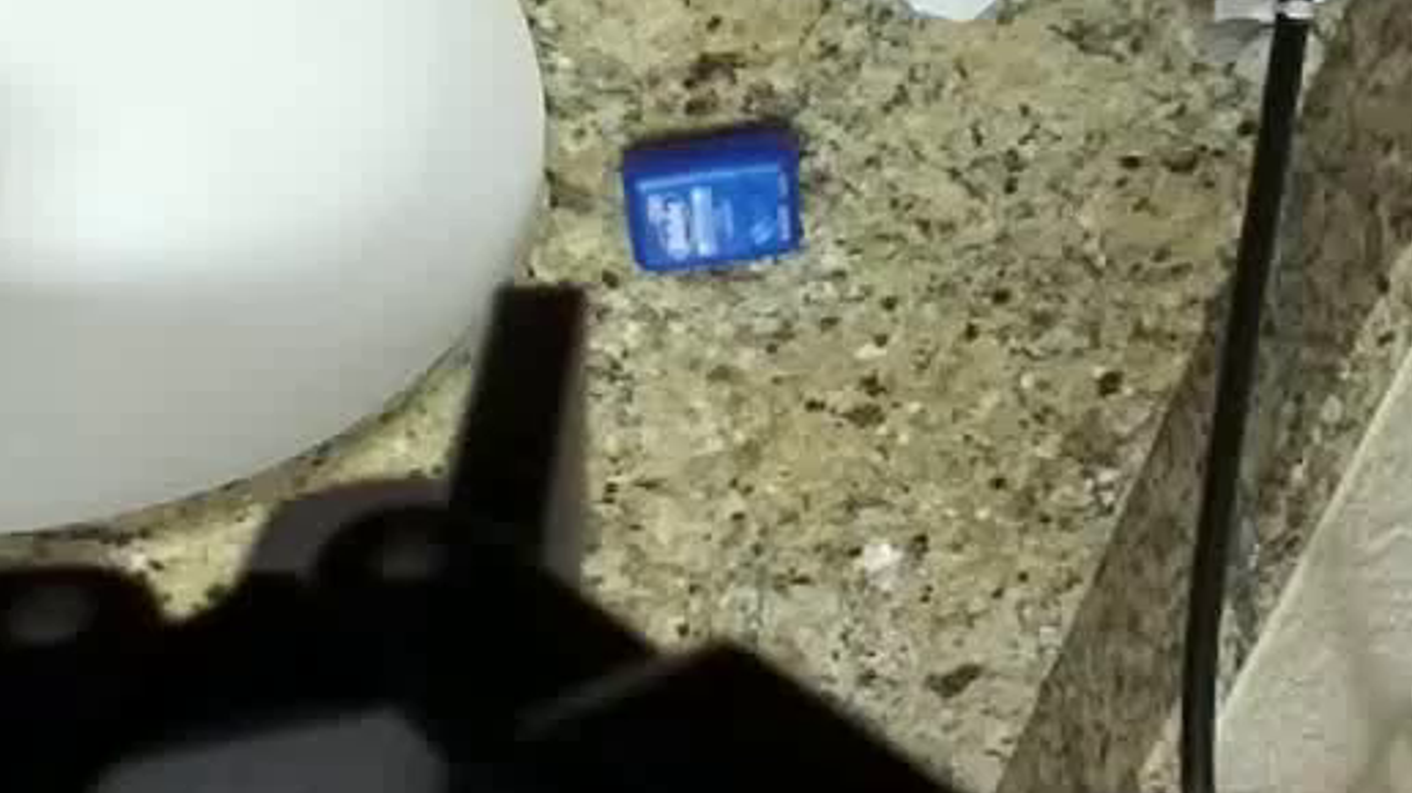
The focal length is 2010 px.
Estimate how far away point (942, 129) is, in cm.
60.9
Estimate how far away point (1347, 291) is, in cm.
59.2
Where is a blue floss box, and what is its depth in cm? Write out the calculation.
Position in the image: (710, 187)
Opposite edges: (628, 213), (796, 188)
Apparent span = √((796 − 628)² + (213 − 188)²) = 170 px
Actual span ≈ 5.0 cm
Depth = focal length × actual span ÷ apparent span = 2010 × 5.0 ÷ 170 = 59.1 cm
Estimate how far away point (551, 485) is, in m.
0.12
